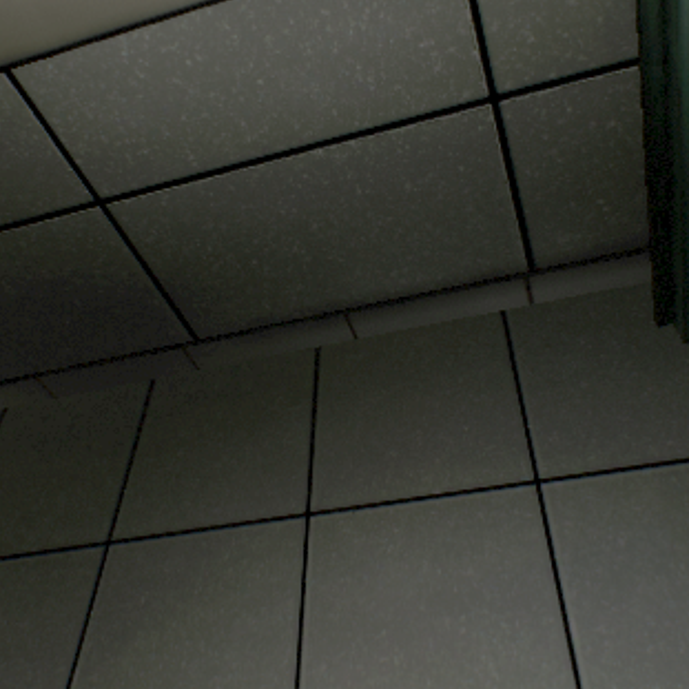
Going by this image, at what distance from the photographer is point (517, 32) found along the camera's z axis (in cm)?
127

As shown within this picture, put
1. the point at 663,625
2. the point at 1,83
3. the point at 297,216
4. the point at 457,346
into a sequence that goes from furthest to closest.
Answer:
the point at 457,346, the point at 297,216, the point at 1,83, the point at 663,625

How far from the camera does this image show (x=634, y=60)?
51.6 inches

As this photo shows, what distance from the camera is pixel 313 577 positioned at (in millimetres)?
1545

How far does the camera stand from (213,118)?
4.69ft

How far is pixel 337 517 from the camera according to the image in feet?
5.29

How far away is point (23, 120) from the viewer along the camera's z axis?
4.73 ft

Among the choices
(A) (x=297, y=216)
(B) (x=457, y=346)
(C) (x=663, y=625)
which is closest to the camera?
(C) (x=663, y=625)

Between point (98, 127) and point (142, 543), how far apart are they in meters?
0.95

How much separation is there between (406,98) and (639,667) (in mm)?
1092

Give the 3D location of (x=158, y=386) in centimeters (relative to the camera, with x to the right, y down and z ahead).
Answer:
(-53, 10, 205)

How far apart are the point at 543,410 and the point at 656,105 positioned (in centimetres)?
71

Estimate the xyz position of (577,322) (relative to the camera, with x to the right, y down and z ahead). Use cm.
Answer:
(56, -6, 173)

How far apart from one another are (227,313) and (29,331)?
557 mm

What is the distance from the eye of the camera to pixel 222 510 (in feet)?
5.63

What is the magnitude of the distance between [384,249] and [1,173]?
0.89 m

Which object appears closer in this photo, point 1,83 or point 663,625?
point 663,625

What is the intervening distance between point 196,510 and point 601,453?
922mm

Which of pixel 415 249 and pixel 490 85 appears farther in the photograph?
pixel 415 249

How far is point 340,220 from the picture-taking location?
1.63 meters

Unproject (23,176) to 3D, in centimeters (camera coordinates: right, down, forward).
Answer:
(-72, -39, 155)

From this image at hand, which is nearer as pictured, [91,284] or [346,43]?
[346,43]

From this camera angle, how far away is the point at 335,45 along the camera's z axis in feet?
4.26
